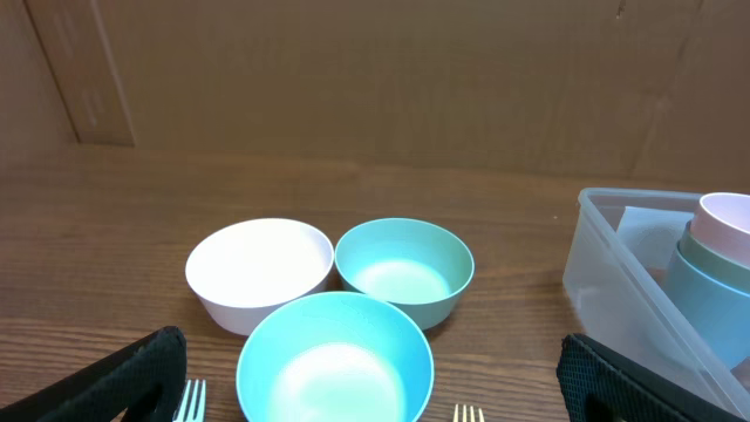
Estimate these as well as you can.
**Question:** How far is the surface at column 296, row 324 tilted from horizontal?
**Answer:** about 73°

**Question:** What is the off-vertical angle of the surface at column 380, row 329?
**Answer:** about 19°

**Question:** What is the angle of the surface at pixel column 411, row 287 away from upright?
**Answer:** about 88°

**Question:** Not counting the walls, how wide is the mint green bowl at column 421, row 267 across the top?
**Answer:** about 10.9 cm

